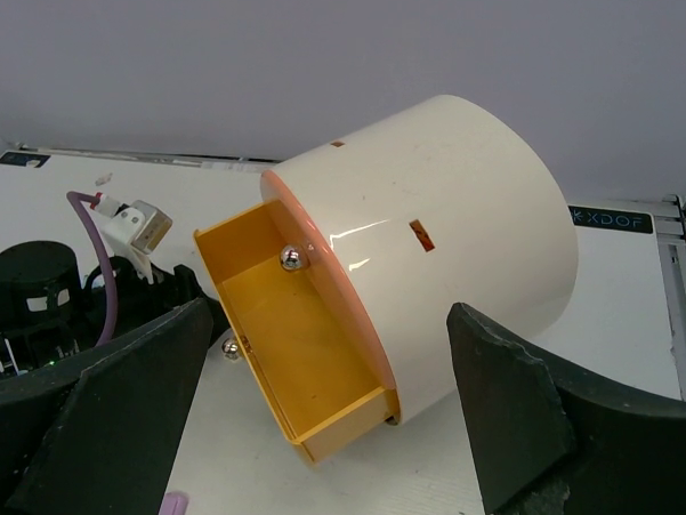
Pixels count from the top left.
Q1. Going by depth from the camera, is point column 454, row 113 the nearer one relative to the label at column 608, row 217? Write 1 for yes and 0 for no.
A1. 1

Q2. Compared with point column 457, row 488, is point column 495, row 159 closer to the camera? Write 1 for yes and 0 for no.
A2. 1

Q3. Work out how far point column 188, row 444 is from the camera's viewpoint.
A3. 18.3 inches.

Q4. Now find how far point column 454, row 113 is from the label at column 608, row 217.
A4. 13.8 inches.

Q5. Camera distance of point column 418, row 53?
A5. 21.1 inches.

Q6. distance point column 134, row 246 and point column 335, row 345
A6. 8.0 inches.

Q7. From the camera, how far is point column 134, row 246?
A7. 16.1 inches.

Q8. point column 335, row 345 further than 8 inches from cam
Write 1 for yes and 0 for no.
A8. 1

